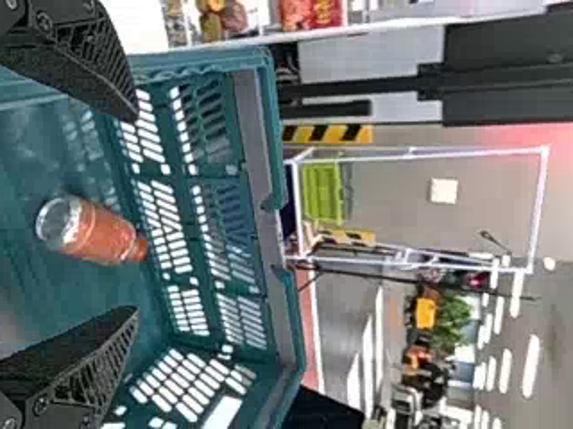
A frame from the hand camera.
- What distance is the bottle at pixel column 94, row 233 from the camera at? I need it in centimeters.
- 42.7 cm.
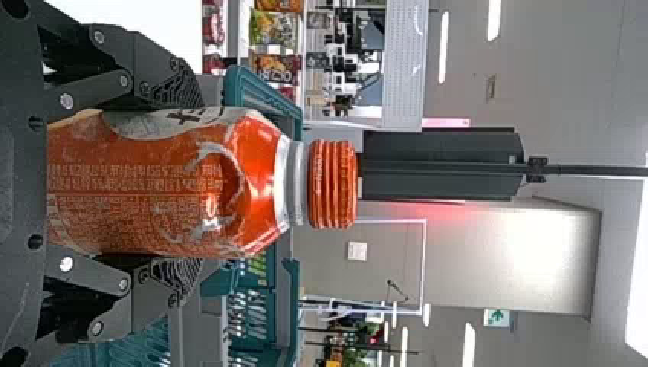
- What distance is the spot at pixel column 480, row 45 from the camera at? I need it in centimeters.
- 431.7 cm.
